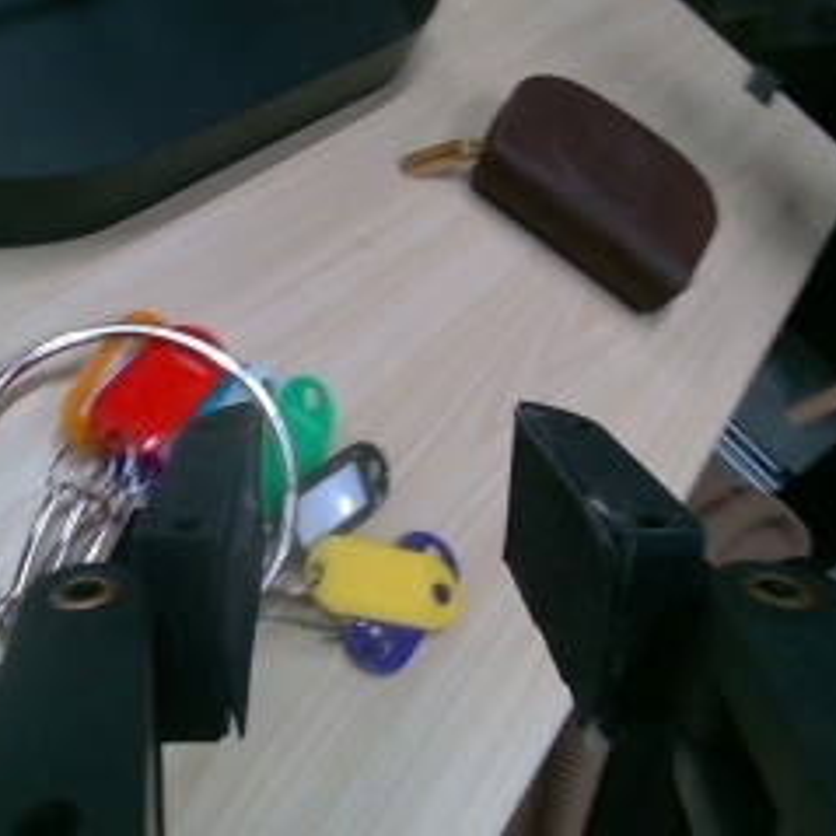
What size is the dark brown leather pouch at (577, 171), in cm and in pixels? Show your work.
Actual span ≈ 10.2 cm
Endpoints: (498, 112), (697, 261)
Span in pixels = sqrt((697 - 498)^2 + (261 - 112)^2) = 249 px
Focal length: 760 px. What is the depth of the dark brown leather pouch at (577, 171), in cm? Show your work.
Depth = focal length * actual span / span in pixels = 760 * 10.2 / 249 = 31.1 cm
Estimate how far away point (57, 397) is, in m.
0.20
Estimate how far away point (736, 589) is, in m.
0.07
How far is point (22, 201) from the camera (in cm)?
20.3
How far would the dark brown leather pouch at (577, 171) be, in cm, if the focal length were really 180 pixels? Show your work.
Depth = focal length * actual span / span in pixels = 180 * 10.2 / 249 = 7.4 cm
